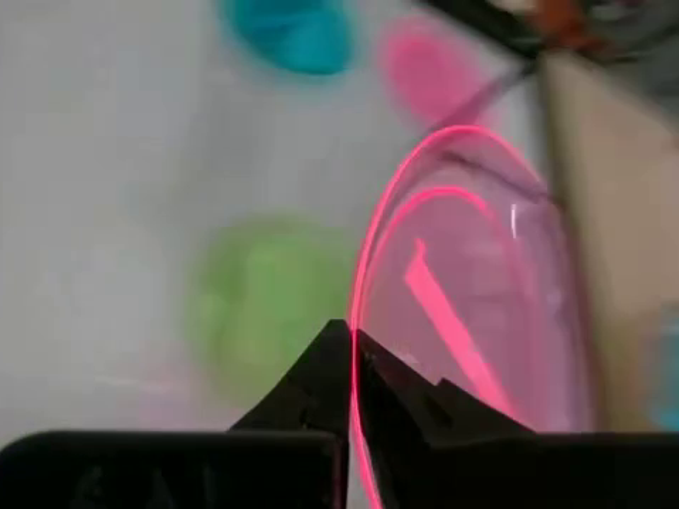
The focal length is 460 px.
depth reading for the spot at pixel (189, 153) = 34.0 cm
the spot at pixel (638, 487)/the spot at pixel (638, 277) farther from lens = the spot at pixel (638, 277)
which farther the spot at pixel (645, 213) vs the spot at pixel (145, 254) = the spot at pixel (645, 213)
estimated depth of the spot at pixel (308, 340) = 33.8 cm
the spot at pixel (588, 214) range from camera = 30.5 cm
